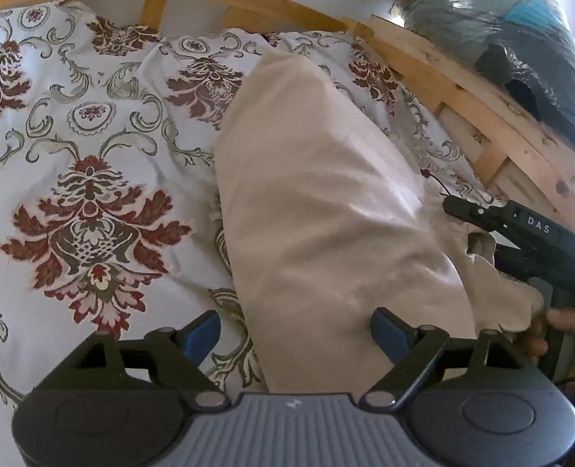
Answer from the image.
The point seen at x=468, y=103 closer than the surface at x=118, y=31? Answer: no
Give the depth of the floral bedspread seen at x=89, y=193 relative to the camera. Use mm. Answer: approx. 216 millimetres
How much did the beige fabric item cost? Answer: I can't tell its price from the photo.
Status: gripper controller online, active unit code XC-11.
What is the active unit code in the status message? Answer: The active unit code is XC-11.
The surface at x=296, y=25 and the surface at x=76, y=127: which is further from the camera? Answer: the surface at x=296, y=25
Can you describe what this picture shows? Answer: A black gripper with blue-grey tips is over a piece of beige fabric on a patterned bed-like surface with a wooden frame, with another black gripper at the right.
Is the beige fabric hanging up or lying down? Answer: Lying down
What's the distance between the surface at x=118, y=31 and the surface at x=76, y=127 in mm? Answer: approx. 311 millimetres
